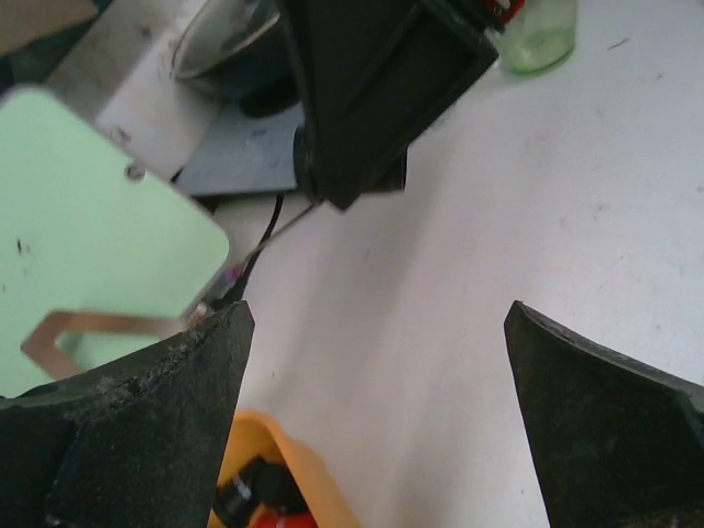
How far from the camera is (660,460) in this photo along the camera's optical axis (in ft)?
0.21

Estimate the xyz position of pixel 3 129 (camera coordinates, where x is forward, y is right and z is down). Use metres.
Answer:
(0.366, -0.299, -0.117)

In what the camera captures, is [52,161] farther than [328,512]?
Yes

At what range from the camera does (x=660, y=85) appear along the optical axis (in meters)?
0.32

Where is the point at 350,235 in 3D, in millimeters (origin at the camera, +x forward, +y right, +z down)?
(417, -2, -29)

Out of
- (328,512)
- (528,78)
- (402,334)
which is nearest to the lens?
(328,512)

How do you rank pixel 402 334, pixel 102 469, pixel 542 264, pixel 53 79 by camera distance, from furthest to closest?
pixel 53 79
pixel 402 334
pixel 542 264
pixel 102 469

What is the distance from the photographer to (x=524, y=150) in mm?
357

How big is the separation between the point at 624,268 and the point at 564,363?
0.684 feet

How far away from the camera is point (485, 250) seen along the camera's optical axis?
1.073ft

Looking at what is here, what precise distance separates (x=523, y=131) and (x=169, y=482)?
1.218 feet

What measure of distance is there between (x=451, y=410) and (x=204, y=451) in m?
0.21

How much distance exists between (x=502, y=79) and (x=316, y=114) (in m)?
0.34

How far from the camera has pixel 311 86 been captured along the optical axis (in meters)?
0.14

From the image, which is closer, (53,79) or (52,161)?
(52,161)

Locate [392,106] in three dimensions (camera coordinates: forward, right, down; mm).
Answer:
(137, 13, -51)

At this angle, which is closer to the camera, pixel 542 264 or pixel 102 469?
pixel 102 469

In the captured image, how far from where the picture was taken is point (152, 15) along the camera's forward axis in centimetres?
58.5

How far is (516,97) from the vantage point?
1.290ft

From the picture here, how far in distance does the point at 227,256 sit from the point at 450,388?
0.25m

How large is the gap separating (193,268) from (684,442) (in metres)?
0.41

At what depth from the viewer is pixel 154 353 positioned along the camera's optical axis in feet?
0.32

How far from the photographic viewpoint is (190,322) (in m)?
0.42
